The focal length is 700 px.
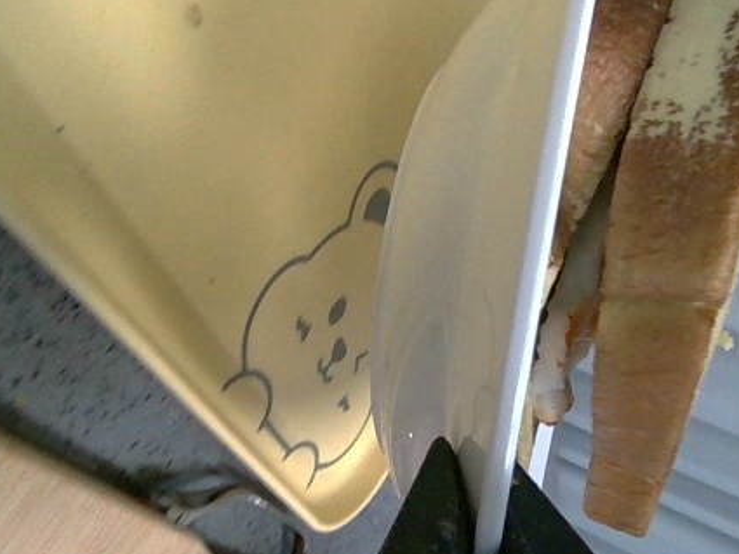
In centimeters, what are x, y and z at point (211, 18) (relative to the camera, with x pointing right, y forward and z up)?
(-3.1, 14.1, 5.0)

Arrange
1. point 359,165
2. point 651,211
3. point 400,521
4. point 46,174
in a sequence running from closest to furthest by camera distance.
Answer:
point 400,521 → point 651,211 → point 46,174 → point 359,165

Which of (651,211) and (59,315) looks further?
(59,315)

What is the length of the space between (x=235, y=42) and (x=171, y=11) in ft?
0.06

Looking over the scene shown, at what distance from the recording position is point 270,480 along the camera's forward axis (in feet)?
0.65

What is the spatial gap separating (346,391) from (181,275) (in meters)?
0.10

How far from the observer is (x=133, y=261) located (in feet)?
0.46

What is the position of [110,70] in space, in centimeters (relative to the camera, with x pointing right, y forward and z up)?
(-4.5, 12.6, 3.6)

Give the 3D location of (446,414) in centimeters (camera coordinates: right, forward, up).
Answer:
(1.1, 9.6, -1.9)

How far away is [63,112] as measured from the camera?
0.12 metres

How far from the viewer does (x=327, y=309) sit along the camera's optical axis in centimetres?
20.8

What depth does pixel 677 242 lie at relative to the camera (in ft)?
0.32

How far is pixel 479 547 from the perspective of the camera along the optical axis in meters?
0.08

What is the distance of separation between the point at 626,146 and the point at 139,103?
8.7 centimetres

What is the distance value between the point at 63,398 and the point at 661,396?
0.12 meters

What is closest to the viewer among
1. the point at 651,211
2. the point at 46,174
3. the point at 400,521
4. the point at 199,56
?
the point at 400,521

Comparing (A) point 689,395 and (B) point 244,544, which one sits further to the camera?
(B) point 244,544

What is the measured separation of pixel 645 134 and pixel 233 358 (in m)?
0.12

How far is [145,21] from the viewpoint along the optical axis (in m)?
0.13

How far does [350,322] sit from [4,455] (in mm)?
118

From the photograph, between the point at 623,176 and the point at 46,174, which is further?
the point at 46,174

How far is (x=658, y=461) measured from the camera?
11.7cm

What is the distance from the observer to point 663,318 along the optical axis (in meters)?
0.10
